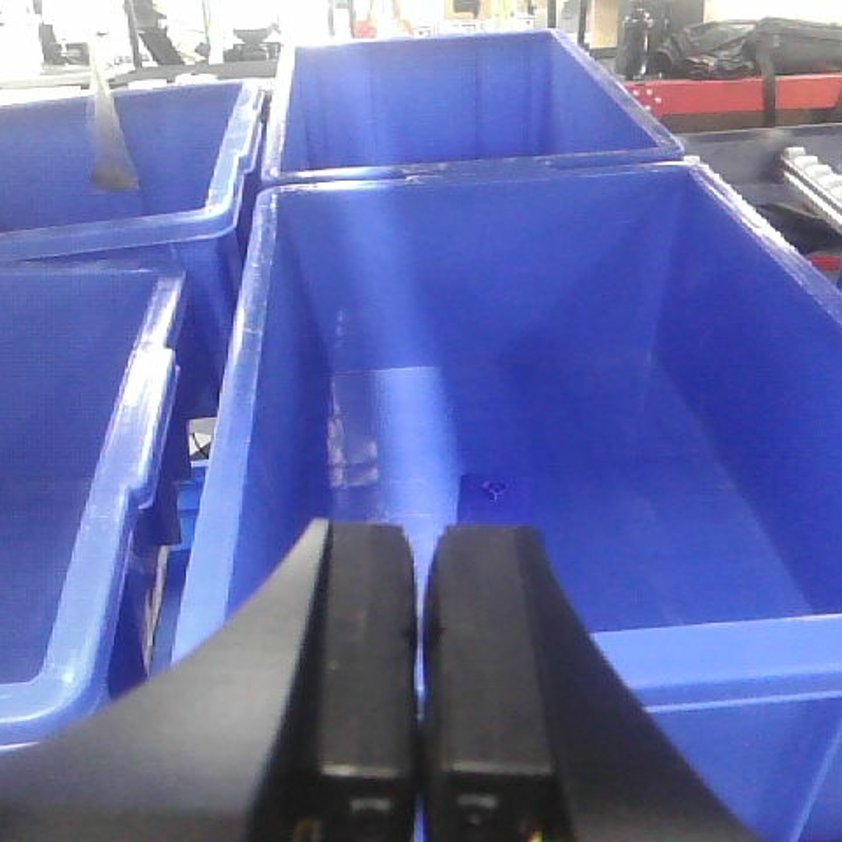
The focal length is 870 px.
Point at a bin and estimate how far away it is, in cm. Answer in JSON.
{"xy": [406, 106], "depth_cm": 110.9}
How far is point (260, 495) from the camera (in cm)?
41.5
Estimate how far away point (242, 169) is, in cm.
67.0
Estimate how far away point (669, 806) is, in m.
0.07
